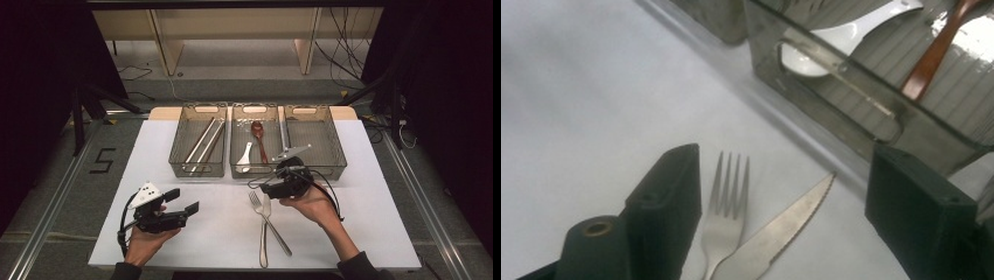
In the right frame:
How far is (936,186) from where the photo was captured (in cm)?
7.4

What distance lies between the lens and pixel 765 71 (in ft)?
0.750

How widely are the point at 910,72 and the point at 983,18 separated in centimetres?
8.5

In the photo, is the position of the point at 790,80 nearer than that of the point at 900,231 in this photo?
No

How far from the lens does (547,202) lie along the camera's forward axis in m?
0.216

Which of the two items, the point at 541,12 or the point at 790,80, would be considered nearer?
the point at 790,80

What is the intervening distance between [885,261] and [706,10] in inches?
8.37

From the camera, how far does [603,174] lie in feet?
0.726

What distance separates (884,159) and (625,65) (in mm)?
232

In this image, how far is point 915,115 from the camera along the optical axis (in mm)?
142

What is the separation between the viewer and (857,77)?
15.5cm

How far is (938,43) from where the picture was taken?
233 mm

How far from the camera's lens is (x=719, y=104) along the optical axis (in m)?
0.239

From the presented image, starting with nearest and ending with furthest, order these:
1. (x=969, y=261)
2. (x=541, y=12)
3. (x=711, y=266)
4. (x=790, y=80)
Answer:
(x=969, y=261) → (x=711, y=266) → (x=790, y=80) → (x=541, y=12)

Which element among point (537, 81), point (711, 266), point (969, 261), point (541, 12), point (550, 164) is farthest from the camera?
point (541, 12)

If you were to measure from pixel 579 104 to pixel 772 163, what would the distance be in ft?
0.513

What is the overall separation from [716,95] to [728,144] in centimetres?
4.3

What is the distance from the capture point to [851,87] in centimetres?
16.3

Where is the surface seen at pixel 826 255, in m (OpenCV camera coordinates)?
(0.047, 0.068, 0.186)

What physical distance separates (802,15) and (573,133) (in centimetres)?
20.1

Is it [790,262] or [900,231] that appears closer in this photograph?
[900,231]

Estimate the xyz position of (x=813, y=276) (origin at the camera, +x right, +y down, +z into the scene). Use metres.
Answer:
(0.038, 0.078, 0.182)

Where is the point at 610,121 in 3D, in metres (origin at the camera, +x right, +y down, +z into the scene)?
(-0.102, -0.014, 0.240)
